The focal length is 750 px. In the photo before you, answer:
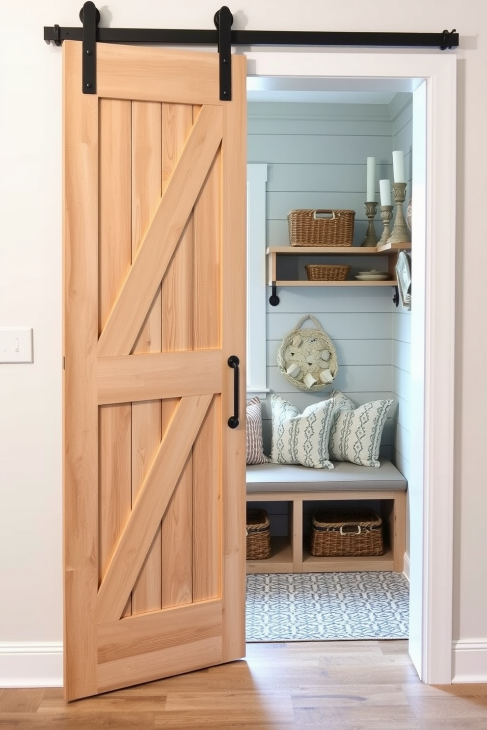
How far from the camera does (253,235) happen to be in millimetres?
4273

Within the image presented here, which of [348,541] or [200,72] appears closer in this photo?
[200,72]

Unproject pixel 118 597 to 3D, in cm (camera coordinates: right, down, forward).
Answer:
(-42, 79, 255)

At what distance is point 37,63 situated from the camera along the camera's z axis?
98.5 inches

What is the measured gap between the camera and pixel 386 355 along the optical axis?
4.33 meters

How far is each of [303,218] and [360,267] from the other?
1.64 feet

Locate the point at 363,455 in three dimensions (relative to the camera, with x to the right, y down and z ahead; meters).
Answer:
(0.64, 0.49, 4.05)

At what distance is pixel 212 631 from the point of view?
2.70m

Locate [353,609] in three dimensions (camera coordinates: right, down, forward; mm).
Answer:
(492, 1090, 3361)

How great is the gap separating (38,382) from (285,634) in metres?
1.46

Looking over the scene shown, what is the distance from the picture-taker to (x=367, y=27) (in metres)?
2.57

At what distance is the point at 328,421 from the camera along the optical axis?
4.03m

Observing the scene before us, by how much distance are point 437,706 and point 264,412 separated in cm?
210

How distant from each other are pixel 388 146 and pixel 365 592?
2.43 m

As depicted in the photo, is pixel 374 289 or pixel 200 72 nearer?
pixel 200 72

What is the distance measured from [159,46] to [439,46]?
0.95m

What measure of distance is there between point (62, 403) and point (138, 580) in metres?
0.66

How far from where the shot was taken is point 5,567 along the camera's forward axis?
2605 mm

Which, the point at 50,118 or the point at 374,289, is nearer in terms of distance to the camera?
the point at 50,118

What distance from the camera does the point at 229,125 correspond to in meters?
2.55

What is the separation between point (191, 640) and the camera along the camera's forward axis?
2672 millimetres
